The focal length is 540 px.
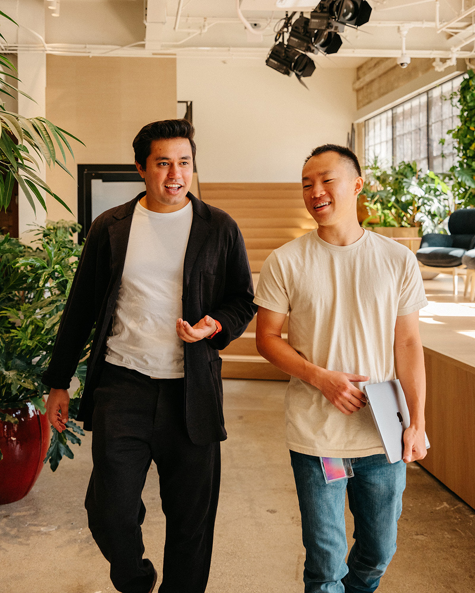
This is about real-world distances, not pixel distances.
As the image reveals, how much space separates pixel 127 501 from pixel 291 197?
1014cm

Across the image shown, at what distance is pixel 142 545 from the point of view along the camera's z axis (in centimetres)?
168

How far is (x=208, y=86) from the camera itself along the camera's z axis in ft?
42.4

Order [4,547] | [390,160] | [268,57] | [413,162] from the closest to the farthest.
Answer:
[4,547] → [268,57] → [413,162] → [390,160]

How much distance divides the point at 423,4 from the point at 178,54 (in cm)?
342

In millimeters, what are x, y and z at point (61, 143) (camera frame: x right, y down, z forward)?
(-2314, -2019, 7160)

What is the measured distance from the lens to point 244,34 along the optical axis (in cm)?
796

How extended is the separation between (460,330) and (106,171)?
5546 millimetres

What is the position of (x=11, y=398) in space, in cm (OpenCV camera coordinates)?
(-108, 49, 260)

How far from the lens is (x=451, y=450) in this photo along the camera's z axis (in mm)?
2793

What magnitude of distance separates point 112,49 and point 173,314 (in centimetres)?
681

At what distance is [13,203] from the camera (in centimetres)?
779

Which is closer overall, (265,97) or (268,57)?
(268,57)

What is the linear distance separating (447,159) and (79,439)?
9.07 m

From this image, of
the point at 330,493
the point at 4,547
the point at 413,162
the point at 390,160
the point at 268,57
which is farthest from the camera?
the point at 390,160

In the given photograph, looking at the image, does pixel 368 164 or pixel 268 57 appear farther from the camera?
pixel 368 164

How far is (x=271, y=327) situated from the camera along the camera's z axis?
1529 mm

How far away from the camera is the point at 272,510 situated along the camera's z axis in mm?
2717

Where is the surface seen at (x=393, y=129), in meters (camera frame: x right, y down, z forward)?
(3.35, -3.60, 11.67)

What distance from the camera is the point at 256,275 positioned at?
7926 millimetres

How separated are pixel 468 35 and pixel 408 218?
9.14 feet

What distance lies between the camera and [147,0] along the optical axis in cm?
630

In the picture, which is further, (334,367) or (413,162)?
(413,162)
